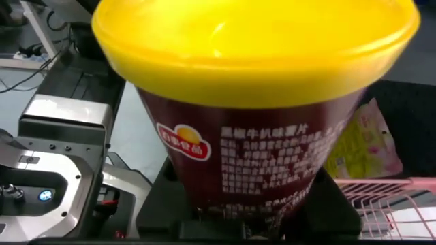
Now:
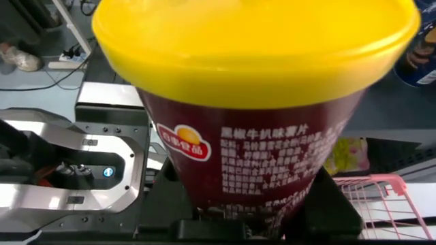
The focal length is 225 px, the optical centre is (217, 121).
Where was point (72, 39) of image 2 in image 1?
[33, 39]
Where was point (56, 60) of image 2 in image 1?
[10, 58]
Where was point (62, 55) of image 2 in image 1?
[17, 53]
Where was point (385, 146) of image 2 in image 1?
[420, 140]
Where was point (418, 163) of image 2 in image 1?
out of view
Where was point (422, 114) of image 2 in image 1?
out of view
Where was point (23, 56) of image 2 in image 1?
out of view
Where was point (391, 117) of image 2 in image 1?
out of view
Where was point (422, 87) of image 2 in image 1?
out of view
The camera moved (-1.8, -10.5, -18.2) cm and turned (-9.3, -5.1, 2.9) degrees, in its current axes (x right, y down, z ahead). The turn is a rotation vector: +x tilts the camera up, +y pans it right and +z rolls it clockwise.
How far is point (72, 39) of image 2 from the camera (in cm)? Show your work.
In image 1: (33, 39)
Lens distortion: small
Without the rotation = (33, 39) rotated by (9.3, 5.1, -2.9) degrees = (48, 11)
Parallax in y = 11 - 39 = -28 px
Pixels from centre = 11 - 121 = -110 px
Depth = (focal length × move down - pixels from centre × move ahead) / parallax = (225 × (-10.5) - (-110) × (-18.2)) / (-28) = (-2362.5 - 2002) / (-28) = -4364.5 / (-28) = 155.9 cm
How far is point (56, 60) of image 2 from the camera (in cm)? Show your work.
In image 1: (10, 58)
Lens distortion: small
Without the rotation = (10, 58) rotated by (9.3, 5.1, -2.9) degrees = (31, 33)
Parallax in y = 33 - 60 = -27 px
Pixels from centre = 33 - 121 = -88 px
Depth = (focal length × move down - pixels from centre × move ahead) / parallax = (225 × (-10.5) - (-88) × (-18.2)) / (-27) = (-2362.5 - 1601.6) / (-27) = -3964.1 / (-27) = 146.8 cm
